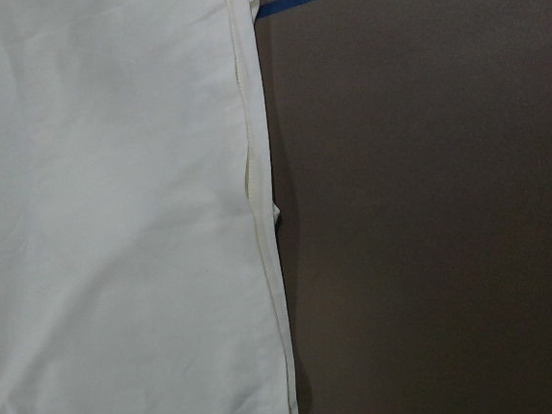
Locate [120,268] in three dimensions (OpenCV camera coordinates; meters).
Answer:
(-0.130, 0.052, 0.379)

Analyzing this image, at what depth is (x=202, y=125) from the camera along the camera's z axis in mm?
351

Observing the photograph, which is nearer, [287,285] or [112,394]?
[287,285]

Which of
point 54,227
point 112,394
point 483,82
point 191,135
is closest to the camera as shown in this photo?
point 483,82

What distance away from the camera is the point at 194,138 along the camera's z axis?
35.3 centimetres

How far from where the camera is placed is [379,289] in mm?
296

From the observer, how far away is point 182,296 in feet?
1.157

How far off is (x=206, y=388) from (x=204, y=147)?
18.5 cm

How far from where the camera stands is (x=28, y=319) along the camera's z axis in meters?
0.426

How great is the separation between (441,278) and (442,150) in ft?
0.269

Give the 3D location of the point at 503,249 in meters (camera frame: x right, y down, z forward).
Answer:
(0.138, 0.026, 0.266)

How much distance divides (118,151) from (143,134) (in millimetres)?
30

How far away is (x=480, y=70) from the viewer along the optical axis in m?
0.276

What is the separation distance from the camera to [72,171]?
0.410 metres

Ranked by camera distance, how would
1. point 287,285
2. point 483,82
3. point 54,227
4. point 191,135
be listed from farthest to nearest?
point 54,227 > point 191,135 > point 287,285 > point 483,82

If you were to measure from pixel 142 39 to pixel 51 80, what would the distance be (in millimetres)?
110

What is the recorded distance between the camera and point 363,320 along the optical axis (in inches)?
11.78

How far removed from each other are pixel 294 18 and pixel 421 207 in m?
0.168

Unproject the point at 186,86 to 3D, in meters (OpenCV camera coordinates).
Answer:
(-0.072, -0.097, 0.360)

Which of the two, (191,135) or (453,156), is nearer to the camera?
(453,156)

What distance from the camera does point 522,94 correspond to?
26.6 cm

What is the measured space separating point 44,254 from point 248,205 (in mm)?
220

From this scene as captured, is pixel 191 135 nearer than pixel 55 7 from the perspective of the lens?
Yes
